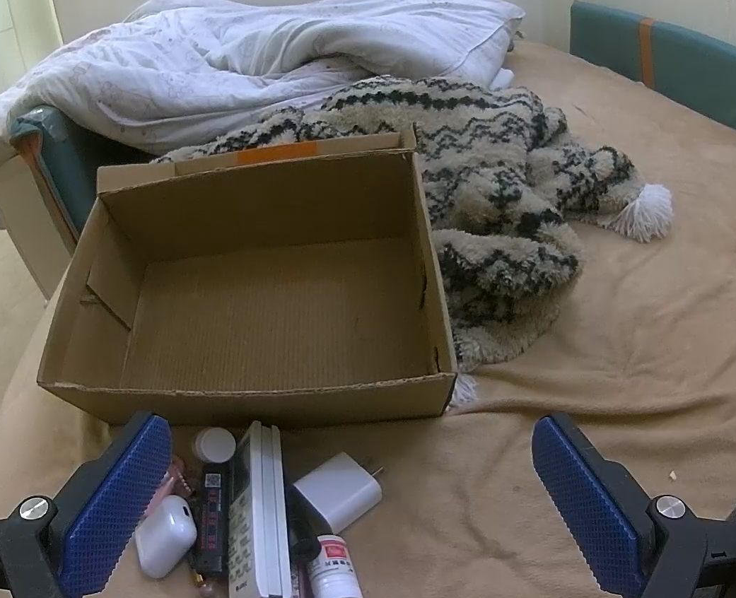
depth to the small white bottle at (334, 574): 20.7cm
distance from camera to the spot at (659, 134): 70.4cm
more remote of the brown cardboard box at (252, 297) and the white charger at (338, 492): the brown cardboard box
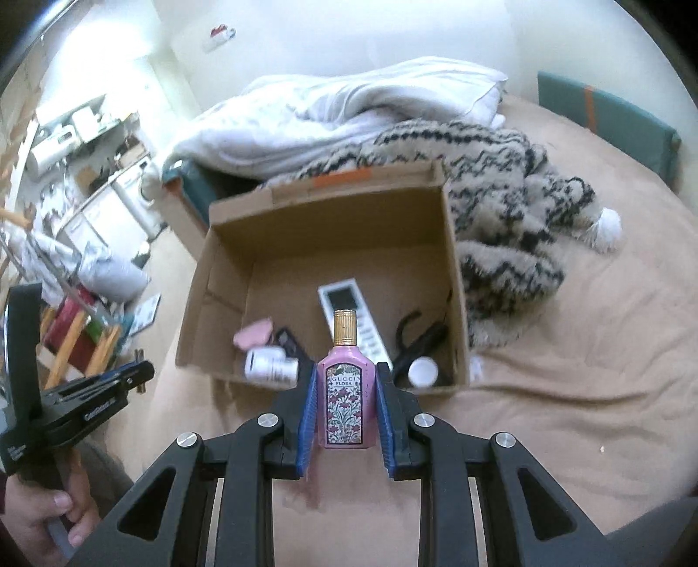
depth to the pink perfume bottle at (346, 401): 11.1cm
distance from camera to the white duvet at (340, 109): 61.5cm
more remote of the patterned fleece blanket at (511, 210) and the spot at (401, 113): the spot at (401, 113)
